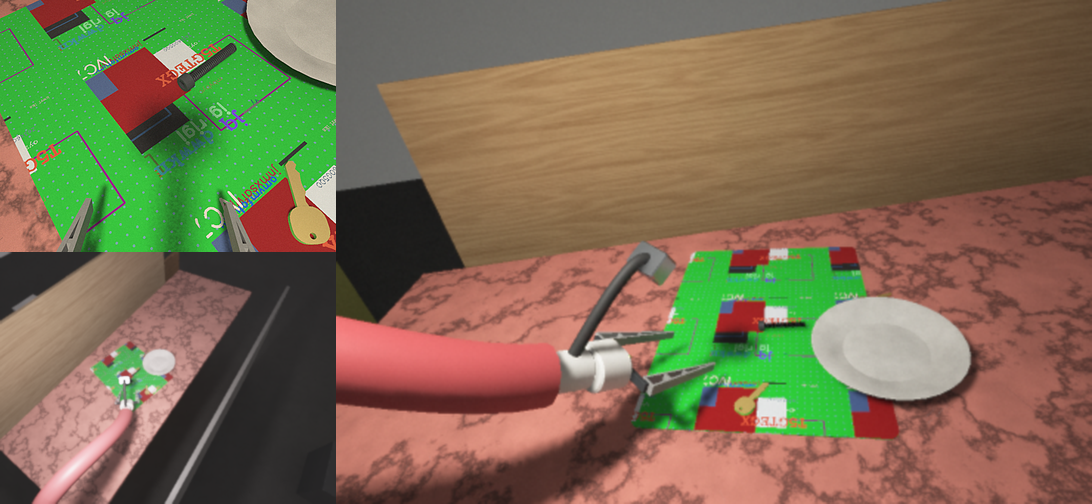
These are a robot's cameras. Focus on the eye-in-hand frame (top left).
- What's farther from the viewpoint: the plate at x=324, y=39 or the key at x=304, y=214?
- The plate.
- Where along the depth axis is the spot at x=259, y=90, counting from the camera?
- 226 mm.
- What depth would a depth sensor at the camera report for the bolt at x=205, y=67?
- 228 mm.
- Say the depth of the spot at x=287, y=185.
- 183 mm.
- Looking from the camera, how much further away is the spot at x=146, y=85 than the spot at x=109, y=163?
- 38 mm.
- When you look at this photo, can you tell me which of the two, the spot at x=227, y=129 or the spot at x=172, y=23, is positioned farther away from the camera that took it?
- The spot at x=172, y=23.
